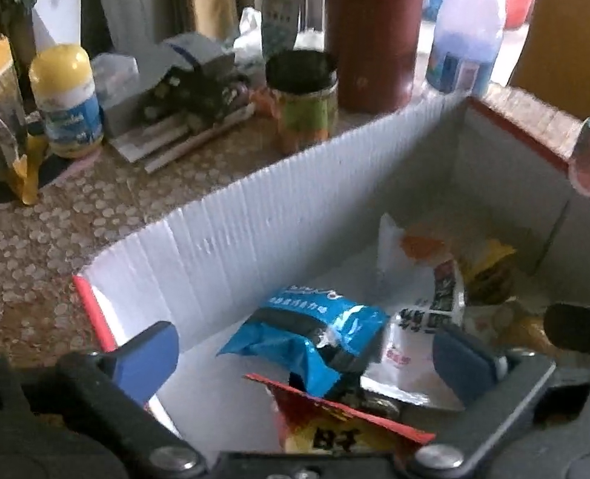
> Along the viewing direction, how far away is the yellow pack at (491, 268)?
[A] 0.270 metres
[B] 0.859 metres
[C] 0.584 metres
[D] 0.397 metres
A
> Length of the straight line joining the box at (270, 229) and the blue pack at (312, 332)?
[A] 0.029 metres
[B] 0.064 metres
B
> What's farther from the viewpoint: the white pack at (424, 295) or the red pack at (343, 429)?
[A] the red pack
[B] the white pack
B
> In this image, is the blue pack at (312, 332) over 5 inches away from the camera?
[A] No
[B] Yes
B
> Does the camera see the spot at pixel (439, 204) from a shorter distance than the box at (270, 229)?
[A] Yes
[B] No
B
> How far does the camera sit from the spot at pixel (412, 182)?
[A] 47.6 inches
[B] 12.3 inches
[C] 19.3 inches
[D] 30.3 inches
B
